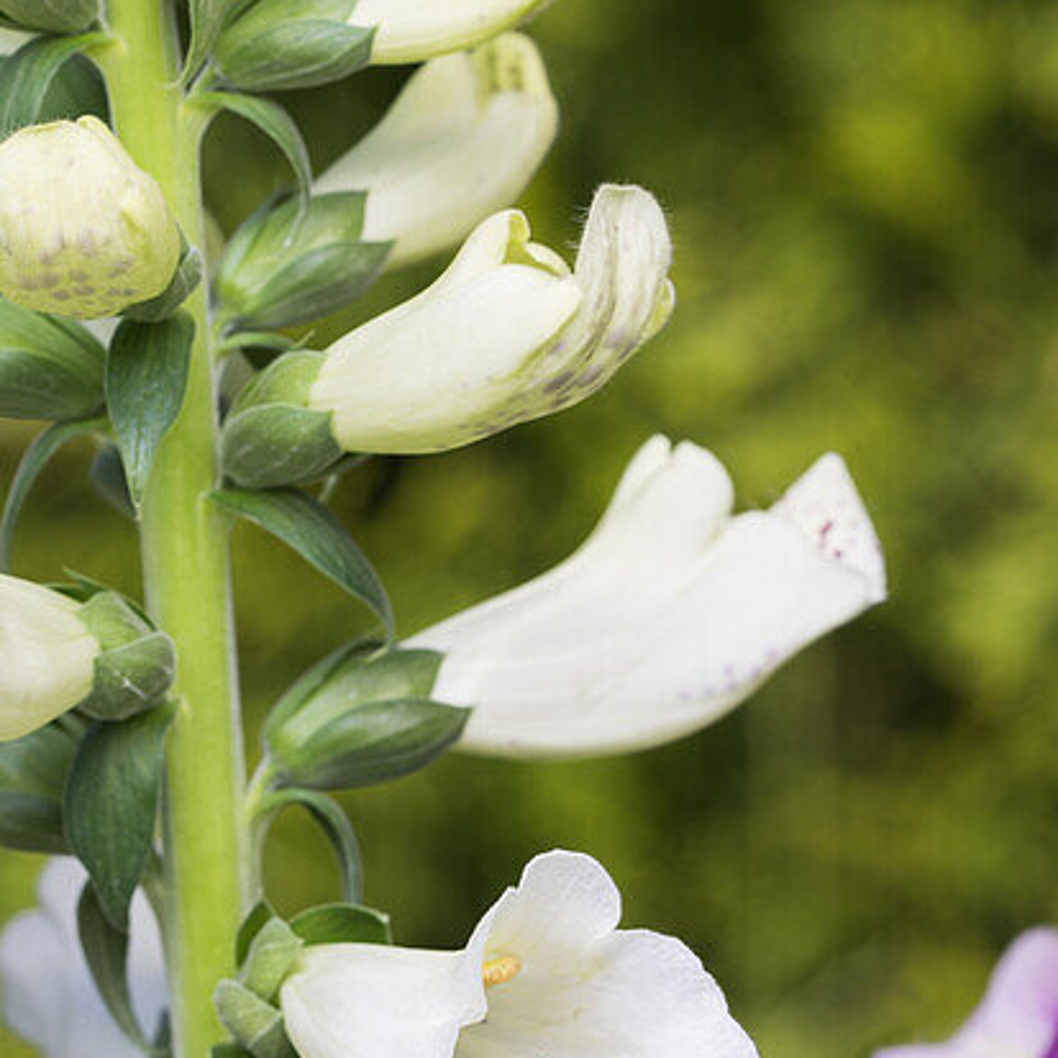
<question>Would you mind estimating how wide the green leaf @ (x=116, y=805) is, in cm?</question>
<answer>0.7 cm</answer>
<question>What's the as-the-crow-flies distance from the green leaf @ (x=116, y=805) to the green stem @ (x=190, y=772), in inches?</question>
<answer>0.4 in</answer>
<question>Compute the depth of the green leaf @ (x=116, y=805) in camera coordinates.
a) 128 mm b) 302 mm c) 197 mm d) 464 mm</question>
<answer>b</answer>
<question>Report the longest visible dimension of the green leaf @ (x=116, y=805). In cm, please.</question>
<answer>1.6 cm</answer>
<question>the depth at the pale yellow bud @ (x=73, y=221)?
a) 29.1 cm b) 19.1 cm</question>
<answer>a</answer>
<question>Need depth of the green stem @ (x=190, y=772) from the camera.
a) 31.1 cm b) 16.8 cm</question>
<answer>a</answer>
